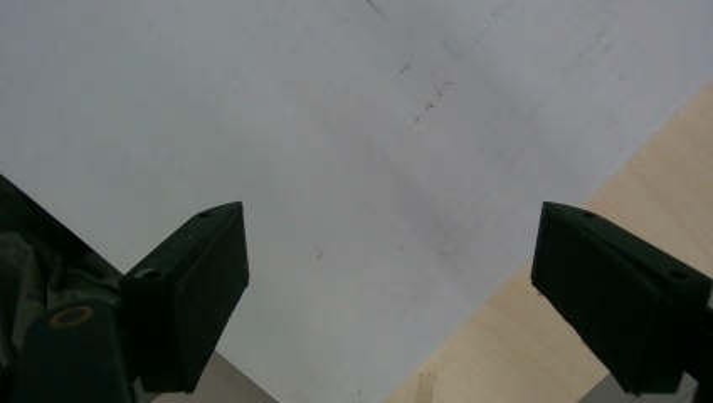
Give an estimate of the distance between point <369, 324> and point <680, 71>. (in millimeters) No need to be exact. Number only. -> 247
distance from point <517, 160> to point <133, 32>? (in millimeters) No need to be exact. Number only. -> 250
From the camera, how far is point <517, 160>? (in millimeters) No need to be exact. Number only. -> 228
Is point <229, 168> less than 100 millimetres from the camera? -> no
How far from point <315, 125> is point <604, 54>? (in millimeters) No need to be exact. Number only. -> 180
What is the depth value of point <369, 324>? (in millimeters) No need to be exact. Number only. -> 245
